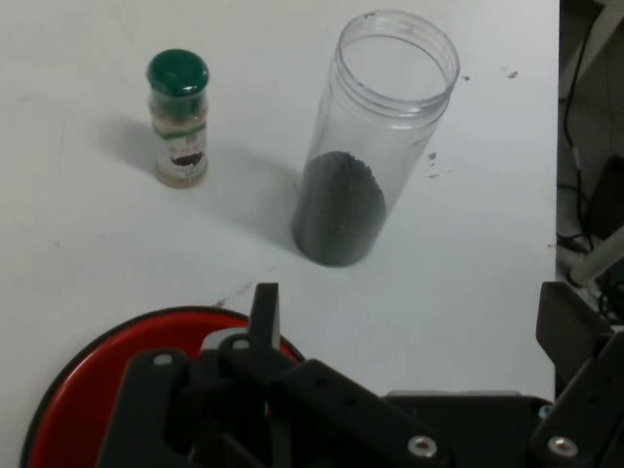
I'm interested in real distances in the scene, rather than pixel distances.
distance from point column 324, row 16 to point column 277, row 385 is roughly 482 mm
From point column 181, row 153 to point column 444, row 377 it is 232 mm.
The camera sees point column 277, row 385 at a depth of 116 mm.
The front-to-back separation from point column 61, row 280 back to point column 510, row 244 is 62 mm.
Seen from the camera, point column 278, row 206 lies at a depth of 441 mm.
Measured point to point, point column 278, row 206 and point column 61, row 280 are 156 mm apart.
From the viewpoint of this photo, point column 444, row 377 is 396 mm away.
